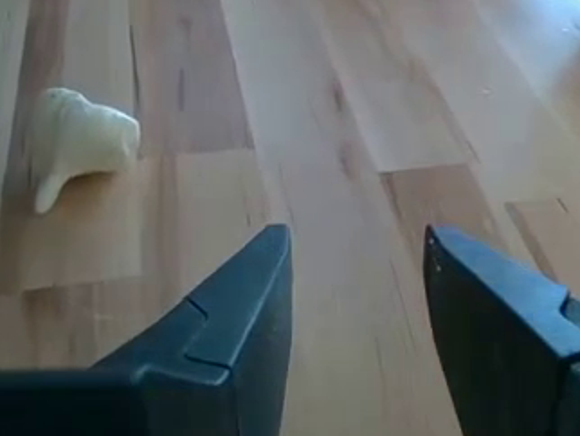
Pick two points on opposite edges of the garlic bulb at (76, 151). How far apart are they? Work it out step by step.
Real size ≈ 3.4 cm
Opposite edges: (31, 151), (135, 151)
Size in the image = 135 - 31 = 104 px
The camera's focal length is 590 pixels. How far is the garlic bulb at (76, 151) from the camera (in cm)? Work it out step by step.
Depth = focal length × real size / size in the image = 590 × 3.4 / 104 = 19.3 cm
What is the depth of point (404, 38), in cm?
28.6
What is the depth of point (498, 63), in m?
0.282
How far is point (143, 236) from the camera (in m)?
0.191
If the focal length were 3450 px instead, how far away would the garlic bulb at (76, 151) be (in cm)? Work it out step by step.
Depth = focal length × real size / size in the image = 3450 × 3.4 / 104 = 112.8 cm
